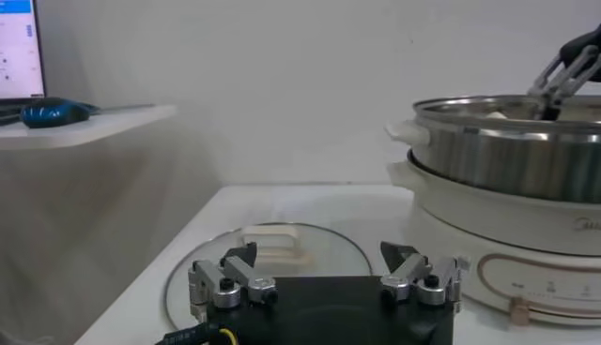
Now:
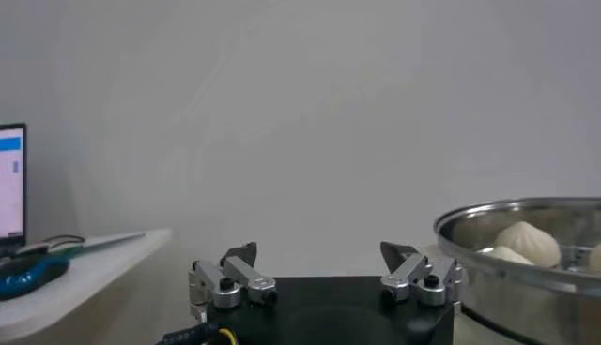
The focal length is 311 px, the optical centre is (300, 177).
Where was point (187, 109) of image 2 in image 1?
out of view
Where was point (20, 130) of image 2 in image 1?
out of view
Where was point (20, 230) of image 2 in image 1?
[41, 92]
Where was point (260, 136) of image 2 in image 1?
[265, 23]
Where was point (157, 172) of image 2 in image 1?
[164, 52]
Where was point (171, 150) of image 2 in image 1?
[178, 31]
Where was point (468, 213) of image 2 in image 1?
[446, 103]
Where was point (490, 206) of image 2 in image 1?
[468, 100]
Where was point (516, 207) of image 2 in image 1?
[491, 103]
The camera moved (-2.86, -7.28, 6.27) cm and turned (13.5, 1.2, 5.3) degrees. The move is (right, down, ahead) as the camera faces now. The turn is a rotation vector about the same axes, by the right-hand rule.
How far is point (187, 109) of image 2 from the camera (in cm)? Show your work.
Same point in image 1: out of view, so can't triangulate
Depth: about 66.9 cm
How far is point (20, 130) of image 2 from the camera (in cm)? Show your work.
Same point in image 1: out of view, so can't triangulate
Depth: about 62.1 cm
